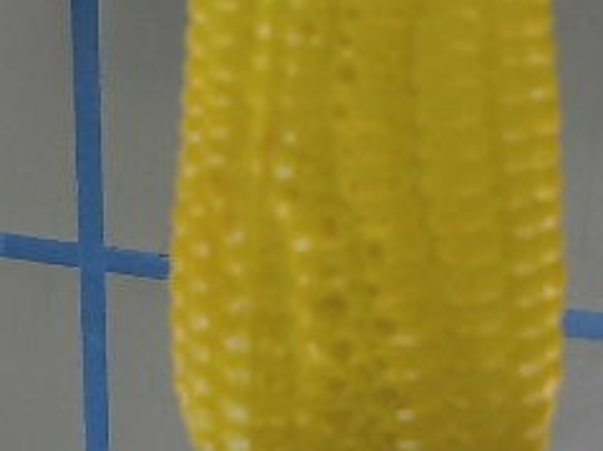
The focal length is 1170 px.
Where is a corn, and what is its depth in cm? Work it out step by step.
Position in the image: (369, 185)
Edges: (182, 125), (558, 125)
Span in pixels = 558 - 182 = 376 px
Real span ≈ 4.3 cm
Depth = focal length * real span / span in pixels = 1170 * 4.3 / 376 = 13.4 cm
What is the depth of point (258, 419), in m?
0.13
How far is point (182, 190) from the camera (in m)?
0.14
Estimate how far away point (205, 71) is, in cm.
13.7
